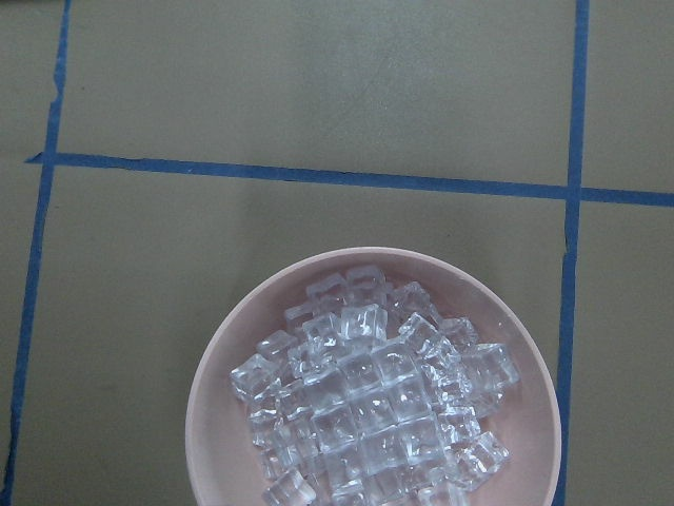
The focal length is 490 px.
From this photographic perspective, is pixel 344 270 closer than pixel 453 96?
Yes

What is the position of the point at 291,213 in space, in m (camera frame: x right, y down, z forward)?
(-0.036, -0.029, 0.371)

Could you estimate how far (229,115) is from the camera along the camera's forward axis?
37.9 cm

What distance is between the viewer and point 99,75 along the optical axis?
38.6cm

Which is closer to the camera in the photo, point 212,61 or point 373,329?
point 373,329

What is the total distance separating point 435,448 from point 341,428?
5.8cm

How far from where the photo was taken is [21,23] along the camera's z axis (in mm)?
392

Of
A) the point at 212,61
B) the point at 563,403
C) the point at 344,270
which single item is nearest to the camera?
the point at 344,270

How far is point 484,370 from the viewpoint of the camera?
29.9 cm

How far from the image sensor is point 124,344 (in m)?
0.370

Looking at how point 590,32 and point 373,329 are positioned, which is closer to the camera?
point 373,329

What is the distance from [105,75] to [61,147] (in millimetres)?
67

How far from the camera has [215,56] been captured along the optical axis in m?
0.383

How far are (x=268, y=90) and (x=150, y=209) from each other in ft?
0.426

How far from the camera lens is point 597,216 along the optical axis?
359 millimetres

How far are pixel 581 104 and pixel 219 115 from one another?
27.6cm

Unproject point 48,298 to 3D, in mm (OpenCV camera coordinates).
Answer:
(-223, 37, 376)

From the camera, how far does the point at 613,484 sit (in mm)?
346

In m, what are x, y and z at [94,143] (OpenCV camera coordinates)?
(-0.192, -0.084, 0.382)

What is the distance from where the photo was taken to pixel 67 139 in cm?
38.4

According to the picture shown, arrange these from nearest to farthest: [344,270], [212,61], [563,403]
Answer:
[344,270] < [563,403] < [212,61]

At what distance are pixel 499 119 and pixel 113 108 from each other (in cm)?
30.0

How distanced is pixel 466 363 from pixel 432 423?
4.2 cm
